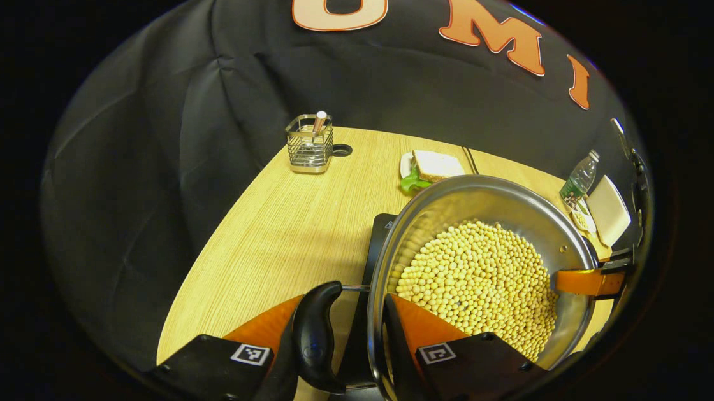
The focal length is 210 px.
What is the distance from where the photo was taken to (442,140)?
607 millimetres

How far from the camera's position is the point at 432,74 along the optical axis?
436 millimetres

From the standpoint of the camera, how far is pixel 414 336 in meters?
0.07

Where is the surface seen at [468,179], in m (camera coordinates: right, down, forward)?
(0.113, -0.024, 0.181)

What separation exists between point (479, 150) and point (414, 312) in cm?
68.2

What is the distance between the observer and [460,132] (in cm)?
55.9

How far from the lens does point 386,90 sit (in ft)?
1.70

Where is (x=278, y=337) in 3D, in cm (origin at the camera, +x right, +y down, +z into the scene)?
(-3.6, 7.5, 7.0)

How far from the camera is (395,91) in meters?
0.51

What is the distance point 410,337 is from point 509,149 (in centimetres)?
74.8

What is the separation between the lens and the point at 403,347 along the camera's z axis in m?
0.07

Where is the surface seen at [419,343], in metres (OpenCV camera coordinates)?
(0.031, 0.074, 0.068)

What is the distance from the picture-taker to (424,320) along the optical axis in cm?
9.1

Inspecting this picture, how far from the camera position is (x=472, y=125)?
52.4 centimetres
